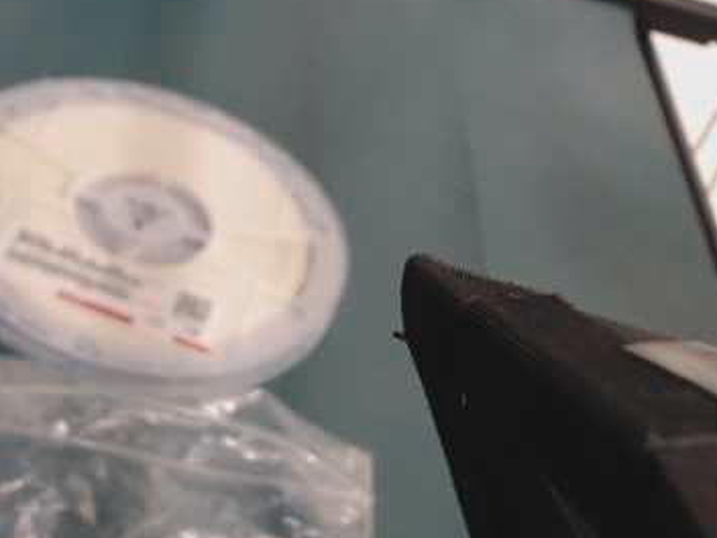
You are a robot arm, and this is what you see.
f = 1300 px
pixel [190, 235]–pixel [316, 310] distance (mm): 54
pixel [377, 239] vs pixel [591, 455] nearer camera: pixel [591, 455]
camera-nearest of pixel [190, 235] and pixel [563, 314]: pixel [563, 314]
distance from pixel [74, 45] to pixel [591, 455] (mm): 465
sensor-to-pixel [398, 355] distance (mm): 470
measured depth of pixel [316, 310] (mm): 466
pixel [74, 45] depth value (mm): 533
